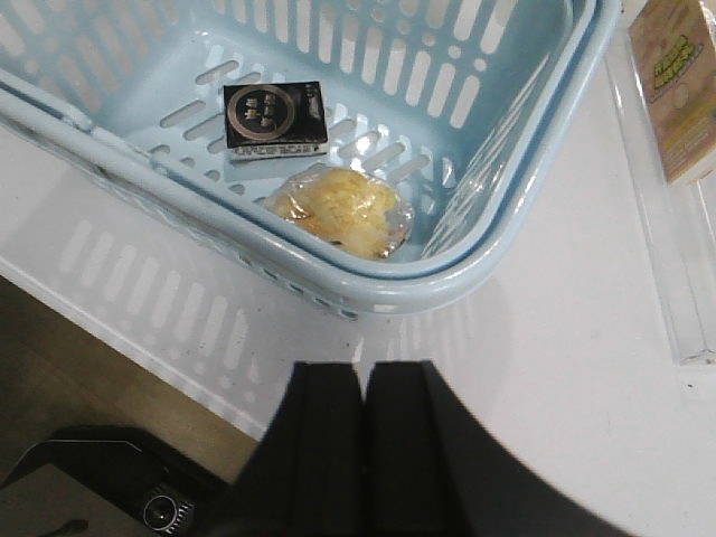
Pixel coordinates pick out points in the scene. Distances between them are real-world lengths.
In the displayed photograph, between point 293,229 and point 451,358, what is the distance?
0.210m

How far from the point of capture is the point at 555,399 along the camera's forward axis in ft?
1.245

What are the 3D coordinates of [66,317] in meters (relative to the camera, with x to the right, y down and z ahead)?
(-0.198, 0.042, 0.382)

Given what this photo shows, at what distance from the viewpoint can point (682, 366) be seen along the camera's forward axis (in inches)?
15.49

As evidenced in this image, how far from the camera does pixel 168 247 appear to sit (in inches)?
15.80

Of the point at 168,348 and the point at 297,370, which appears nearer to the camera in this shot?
the point at 297,370

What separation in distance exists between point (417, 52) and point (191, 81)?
0.186m

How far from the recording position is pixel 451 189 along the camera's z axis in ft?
1.387

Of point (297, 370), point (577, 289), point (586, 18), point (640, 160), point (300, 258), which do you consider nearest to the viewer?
point (297, 370)

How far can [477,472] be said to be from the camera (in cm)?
7.7

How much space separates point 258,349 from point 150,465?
2.728 feet

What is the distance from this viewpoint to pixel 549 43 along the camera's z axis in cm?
29.3

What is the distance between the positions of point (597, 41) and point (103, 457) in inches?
43.92

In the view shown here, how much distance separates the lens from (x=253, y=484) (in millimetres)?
78

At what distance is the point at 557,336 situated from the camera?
0.396 m

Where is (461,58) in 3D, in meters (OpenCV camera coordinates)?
(0.071, -0.130, 0.365)

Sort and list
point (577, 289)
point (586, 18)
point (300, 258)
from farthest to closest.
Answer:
1. point (577, 289)
2. point (586, 18)
3. point (300, 258)

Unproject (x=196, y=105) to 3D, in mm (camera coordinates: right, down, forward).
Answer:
(-125, -118, 437)

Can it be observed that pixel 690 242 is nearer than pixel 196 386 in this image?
No

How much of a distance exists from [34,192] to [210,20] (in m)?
0.192

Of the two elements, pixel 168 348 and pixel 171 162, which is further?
pixel 168 348

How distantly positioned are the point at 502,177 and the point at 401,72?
203mm

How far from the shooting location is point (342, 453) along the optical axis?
84 millimetres
